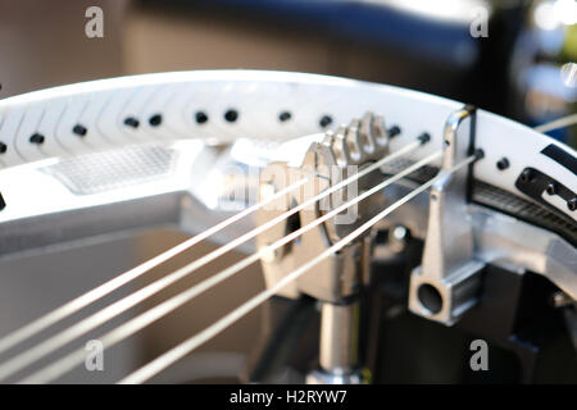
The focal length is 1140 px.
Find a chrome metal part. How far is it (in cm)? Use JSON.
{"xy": [448, 235], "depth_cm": 33.7}
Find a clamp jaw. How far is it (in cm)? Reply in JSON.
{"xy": [310, 244], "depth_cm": 33.0}
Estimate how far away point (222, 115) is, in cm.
36.5
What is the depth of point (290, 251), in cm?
34.0
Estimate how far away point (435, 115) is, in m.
0.349
